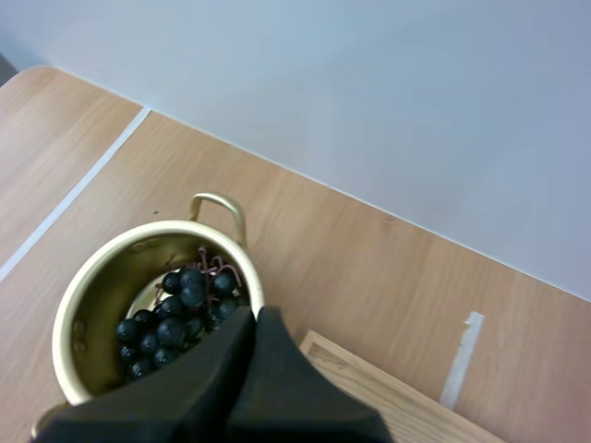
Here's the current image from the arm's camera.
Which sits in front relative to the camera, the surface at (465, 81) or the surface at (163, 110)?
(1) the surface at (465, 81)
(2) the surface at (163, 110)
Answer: 1
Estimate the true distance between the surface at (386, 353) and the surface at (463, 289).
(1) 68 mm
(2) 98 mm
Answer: 2
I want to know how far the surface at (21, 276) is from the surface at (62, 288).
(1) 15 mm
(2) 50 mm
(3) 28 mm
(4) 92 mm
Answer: 2
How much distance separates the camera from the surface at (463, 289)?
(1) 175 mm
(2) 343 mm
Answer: 2
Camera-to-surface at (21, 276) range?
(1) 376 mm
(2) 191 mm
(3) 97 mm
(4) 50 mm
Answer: 1
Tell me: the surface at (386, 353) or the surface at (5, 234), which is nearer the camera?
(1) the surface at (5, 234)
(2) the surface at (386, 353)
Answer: 2
